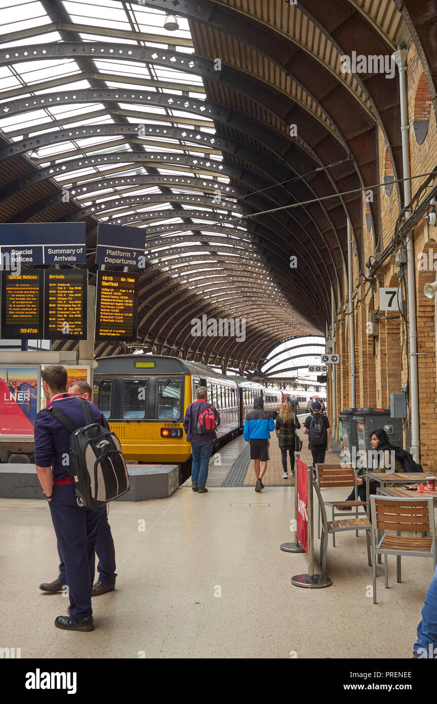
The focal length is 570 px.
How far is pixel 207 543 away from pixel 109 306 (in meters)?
7.23

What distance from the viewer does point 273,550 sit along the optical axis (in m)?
5.99

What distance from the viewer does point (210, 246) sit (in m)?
33.0

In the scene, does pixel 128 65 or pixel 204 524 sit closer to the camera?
pixel 204 524

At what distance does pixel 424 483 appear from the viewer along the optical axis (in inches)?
236

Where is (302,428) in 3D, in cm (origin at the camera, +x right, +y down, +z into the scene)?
(425, 388, 2902)

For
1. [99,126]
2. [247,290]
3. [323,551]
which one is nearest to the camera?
[323,551]

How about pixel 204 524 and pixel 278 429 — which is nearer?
pixel 204 524

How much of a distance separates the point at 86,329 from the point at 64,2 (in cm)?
765

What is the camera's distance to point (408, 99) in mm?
9406

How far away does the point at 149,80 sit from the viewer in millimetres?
15820

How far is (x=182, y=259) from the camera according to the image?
34.3m

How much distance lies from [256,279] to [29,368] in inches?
1206

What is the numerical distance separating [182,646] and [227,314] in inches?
2072

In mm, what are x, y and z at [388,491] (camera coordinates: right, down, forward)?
(1685, 1377, 5684)

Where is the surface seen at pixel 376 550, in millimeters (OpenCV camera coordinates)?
(1241, 1552, 4492)

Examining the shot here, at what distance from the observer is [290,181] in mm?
17266

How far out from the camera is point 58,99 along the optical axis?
53.2 ft

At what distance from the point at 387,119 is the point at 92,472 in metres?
8.92

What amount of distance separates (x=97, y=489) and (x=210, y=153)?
19208mm

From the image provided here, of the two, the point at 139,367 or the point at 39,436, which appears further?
the point at 139,367

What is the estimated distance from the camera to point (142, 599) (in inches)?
178
